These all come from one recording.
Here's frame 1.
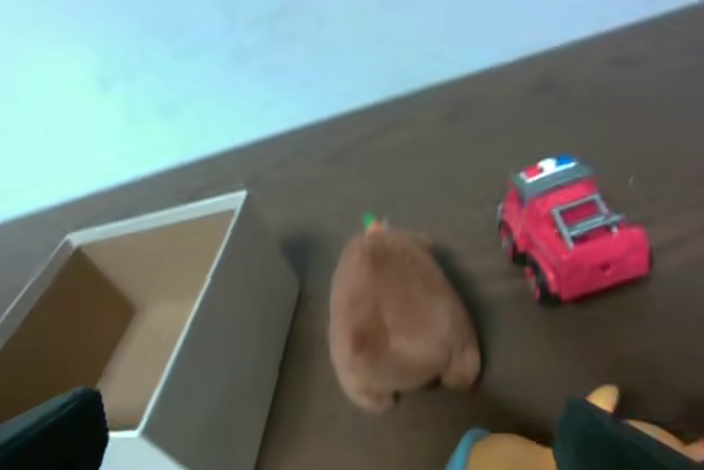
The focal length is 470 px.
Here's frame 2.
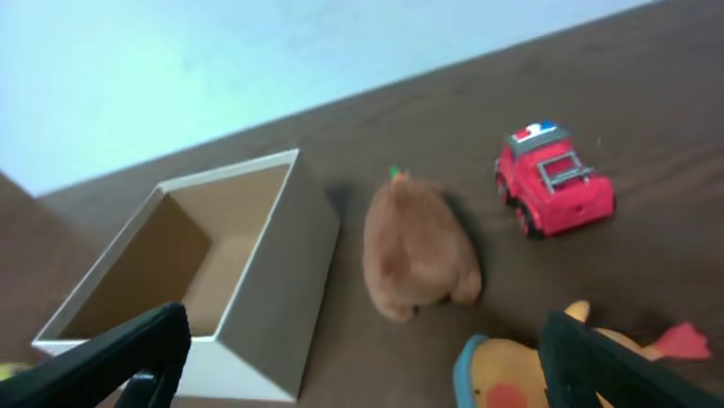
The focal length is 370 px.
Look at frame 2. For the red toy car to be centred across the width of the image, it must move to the left.
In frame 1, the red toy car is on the right.
